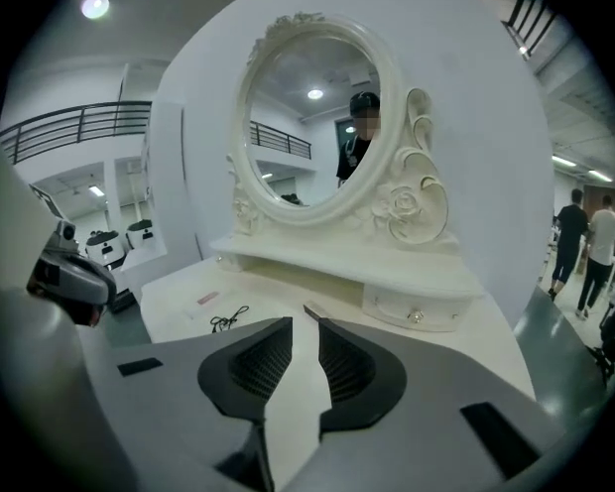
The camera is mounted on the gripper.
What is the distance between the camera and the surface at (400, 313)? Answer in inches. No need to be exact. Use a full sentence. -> Looking through the camera, the surface at (400, 313) is about 8in away.
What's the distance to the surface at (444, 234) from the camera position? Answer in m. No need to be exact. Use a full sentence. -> The estimated depth of the surface at (444, 234) from the camera is 0.22m.
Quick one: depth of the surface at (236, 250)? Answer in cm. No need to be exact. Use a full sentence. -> Relative to the camera, the surface at (236, 250) sits at a depth of 42cm.
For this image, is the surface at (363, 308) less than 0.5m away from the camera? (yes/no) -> Yes.
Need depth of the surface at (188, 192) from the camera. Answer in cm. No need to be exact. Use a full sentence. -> The estimated depth of the surface at (188, 192) from the camera is 89cm.
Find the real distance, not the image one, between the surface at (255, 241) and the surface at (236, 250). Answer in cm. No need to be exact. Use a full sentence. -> The actual distance between the surface at (255, 241) and the surface at (236, 250) is close to 8cm.
